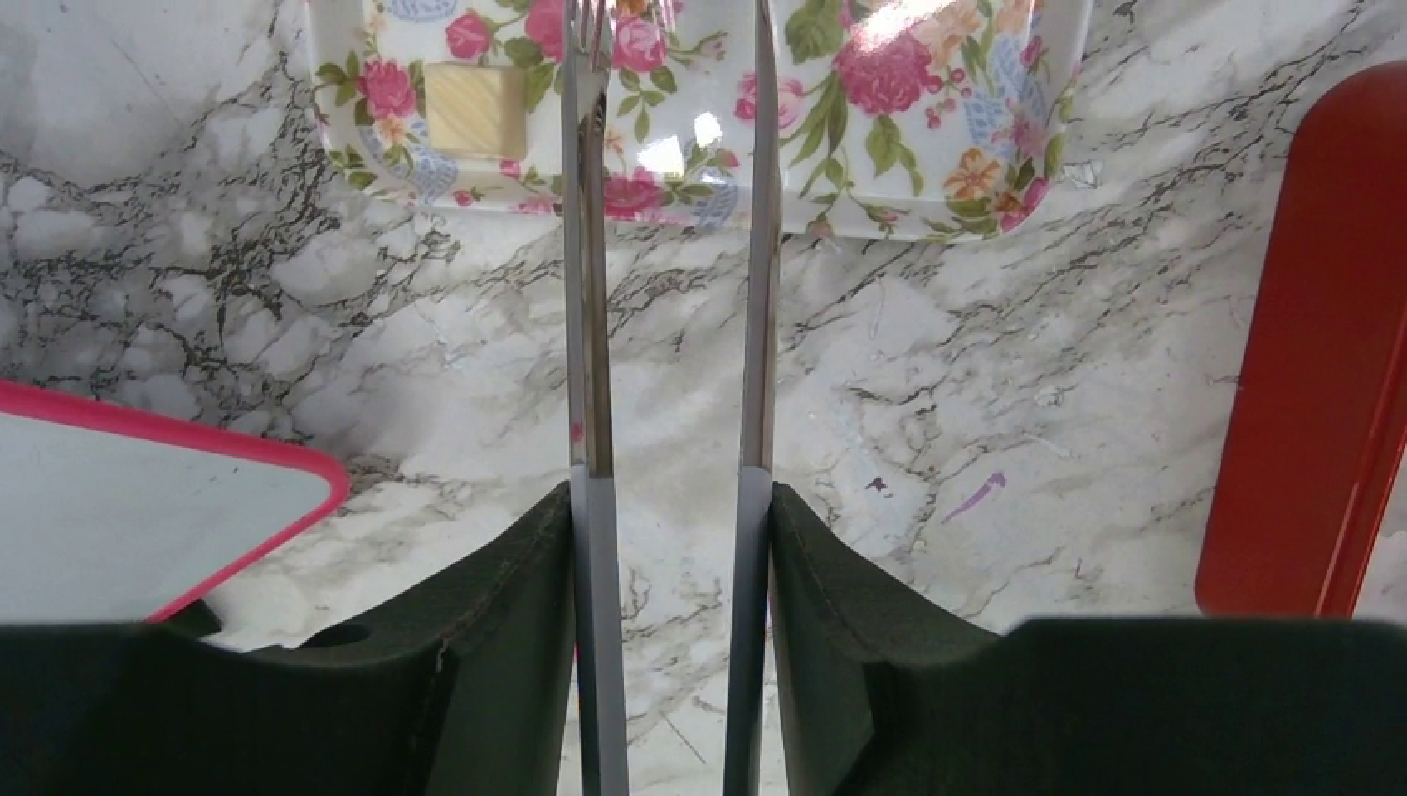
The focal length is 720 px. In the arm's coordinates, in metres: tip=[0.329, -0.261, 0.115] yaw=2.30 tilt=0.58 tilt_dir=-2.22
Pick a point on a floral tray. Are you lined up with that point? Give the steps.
Floral tray: pixel (925, 83)
Where the gripper would land: (721, 375)
Error right in the picture ~ 0.058 m
Error up in the picture ~ 0.089 m
Picture right, in the arm's axes = (cos(yaw), sin(yaw)) = (cos(2.30), sin(2.30)) = (-0.666, 0.746)
Picture up, in the arm's axes = (-sin(yaw), cos(yaw)) = (-0.746, -0.666)
Move = error right * picture right + error up * picture up = 0.058 * (-0.666, 0.746) + 0.089 * (-0.746, -0.666) = (-0.105, -0.016) m
New position = tip + move = (0.329, -0.261) + (-0.105, -0.016) = (0.224, -0.277) m
Length of the move = sqrt((-0.105)**2 + (-0.016)**2) = 0.106 m
Lined up (within 0.02 m)? 0.106 >= 0.02, so no
